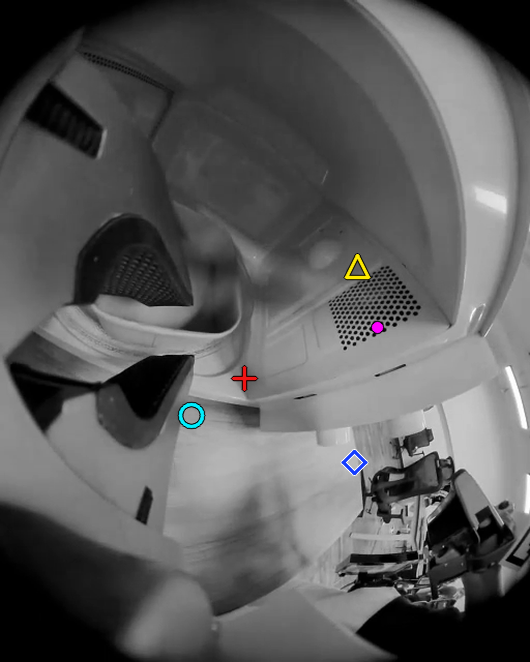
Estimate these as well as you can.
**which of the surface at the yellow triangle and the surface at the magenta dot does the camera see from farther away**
surface at the yellow triangle

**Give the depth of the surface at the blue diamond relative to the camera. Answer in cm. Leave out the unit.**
30.9

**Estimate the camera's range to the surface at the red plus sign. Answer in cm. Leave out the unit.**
16.9

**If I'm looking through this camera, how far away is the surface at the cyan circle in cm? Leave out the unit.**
15.5

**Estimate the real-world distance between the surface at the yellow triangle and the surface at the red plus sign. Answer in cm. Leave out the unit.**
16.1

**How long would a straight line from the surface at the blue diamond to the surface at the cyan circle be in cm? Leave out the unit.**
43.6

